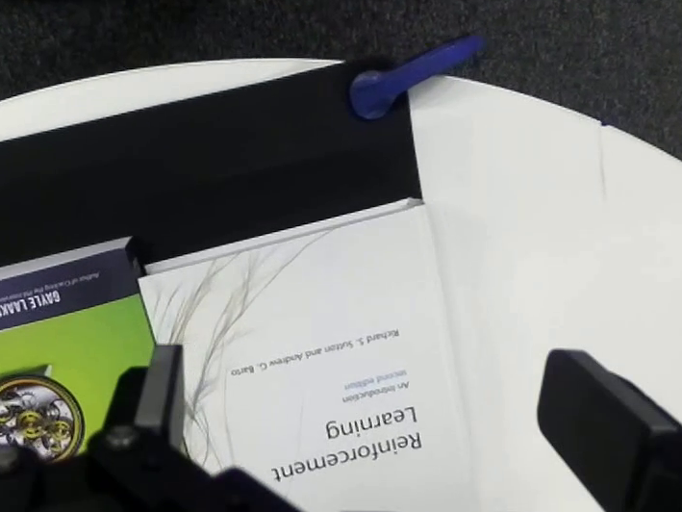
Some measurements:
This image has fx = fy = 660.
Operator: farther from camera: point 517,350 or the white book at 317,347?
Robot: It would be point 517,350.
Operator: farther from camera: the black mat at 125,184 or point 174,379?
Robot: It would be the black mat at 125,184.
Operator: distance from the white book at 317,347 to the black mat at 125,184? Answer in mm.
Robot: Around 162 mm.
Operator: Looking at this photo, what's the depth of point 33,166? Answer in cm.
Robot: Estimated at 39.7 cm.
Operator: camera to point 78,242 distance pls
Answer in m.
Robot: Somewhere near 0.411 m.
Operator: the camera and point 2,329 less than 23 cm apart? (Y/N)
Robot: N
